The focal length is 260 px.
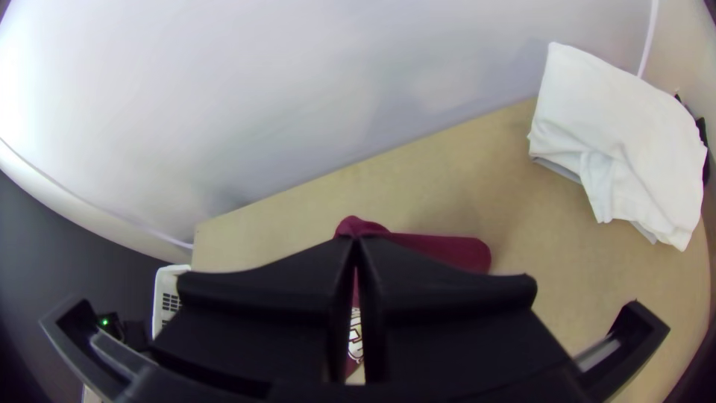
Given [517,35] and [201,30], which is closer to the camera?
[201,30]

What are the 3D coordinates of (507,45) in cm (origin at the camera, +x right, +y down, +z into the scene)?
(26.7, -22.6, 36.3)

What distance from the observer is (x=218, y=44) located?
317 mm

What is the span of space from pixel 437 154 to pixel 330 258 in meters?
0.371

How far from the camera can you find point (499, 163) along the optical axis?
347 millimetres

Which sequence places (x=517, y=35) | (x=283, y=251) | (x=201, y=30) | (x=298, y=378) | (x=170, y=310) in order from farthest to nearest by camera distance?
1. (x=170, y=310)
2. (x=283, y=251)
3. (x=517, y=35)
4. (x=201, y=30)
5. (x=298, y=378)

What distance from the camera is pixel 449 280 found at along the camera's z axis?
0.157 ft

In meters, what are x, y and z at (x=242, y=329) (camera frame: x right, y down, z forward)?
(-0.020, 0.027, 0.035)

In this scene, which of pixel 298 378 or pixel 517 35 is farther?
pixel 517 35

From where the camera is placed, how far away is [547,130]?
25.1 cm

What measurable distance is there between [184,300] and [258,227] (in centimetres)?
55.9

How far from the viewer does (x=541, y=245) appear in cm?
26.7

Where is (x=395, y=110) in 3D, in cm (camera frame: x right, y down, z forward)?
(7.2, -12.0, 49.0)

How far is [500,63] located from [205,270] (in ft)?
2.867

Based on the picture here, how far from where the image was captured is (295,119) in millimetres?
485

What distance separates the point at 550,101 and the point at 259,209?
1.989 ft

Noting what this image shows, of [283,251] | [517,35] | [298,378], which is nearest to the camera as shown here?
[298,378]

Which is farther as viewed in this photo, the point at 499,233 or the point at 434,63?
the point at 434,63

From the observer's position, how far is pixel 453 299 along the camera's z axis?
0.119 ft

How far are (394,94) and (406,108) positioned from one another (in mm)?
44

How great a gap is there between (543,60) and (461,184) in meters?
0.328

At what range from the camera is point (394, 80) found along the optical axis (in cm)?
42.9

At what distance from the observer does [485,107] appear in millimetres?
493
